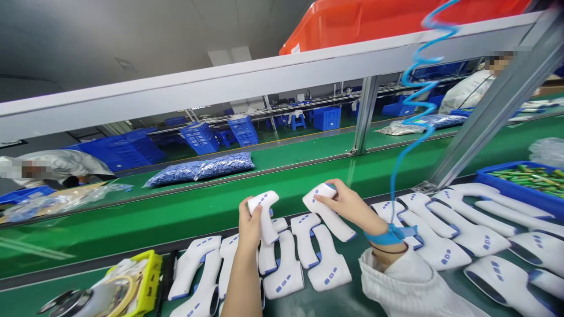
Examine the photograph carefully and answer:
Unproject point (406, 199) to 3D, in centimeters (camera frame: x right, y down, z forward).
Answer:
(39.1, 15.5, 41.1)

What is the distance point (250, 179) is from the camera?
62.2cm

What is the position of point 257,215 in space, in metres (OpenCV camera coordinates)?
(-0.043, 0.168, 0.315)

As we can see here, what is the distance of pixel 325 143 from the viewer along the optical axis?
3.382ft

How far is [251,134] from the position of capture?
11.324 ft

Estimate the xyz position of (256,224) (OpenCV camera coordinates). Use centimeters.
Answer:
(-4.3, 18.5, 29.8)

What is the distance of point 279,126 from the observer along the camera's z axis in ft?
15.51

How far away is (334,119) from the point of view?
11.175ft

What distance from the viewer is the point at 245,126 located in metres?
3.11

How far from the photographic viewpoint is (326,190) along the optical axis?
30.3 cm

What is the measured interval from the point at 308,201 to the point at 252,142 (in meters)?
3.38

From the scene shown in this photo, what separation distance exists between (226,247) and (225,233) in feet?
0.16

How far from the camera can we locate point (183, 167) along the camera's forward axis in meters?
0.81

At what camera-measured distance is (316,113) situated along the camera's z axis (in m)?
3.73
